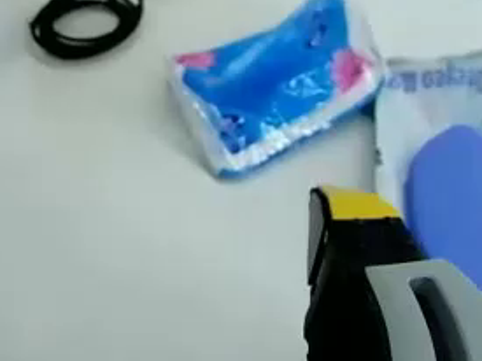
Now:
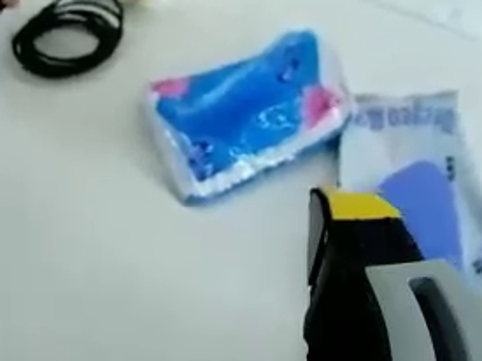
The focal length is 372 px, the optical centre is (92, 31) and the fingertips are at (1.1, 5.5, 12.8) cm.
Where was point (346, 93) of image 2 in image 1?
[377, 56]
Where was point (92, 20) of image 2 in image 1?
out of view
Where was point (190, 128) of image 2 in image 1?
[219, 100]
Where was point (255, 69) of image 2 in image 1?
[281, 36]
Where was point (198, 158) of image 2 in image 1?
[230, 130]
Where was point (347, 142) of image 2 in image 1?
[382, 107]
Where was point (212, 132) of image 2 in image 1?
[241, 104]
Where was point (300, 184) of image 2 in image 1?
[336, 153]
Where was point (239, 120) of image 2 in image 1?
[268, 89]
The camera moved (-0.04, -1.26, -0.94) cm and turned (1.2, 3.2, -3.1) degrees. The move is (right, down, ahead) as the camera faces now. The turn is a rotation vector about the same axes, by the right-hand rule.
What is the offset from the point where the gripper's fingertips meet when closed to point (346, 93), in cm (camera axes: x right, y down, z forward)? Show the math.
Same point in image 1: (377, 56)
Lens distortion: too large to triangulate
Depth by eye ≈ 21.1 cm
Right of the camera ≈ 17.5 cm
Down from the camera ≈ 4.2 cm
Offset = (right, down, depth) - fingertips = (17.5, 4.2, 21.1) - (1.1, 5.5, 12.8) = (16.4, -1.3, 8.3) cm
Would closing now pinch that exact spot? no
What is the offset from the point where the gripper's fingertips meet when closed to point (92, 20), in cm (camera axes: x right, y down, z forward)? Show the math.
Same point in image 1: out of view, so can't triangulate
Depth by eye ≈ 37.9 cm
Right of the camera = (x - centre x) · depth / focal length = (92 - 92) · 37.9 / 372 = 0.0 cm
Down from the camera = (y - centre y) · depth / focal length = (20 - 31) · 37.9 / 372 = -1.1 cm
Offset = (right, down, depth) - fingertips = (0.0, -1.1, 37.9) - (1.1, 5.5, 12.8) = (-1.1, -6.6, 25.1) cm
Would closing now pinch that exact spot? no
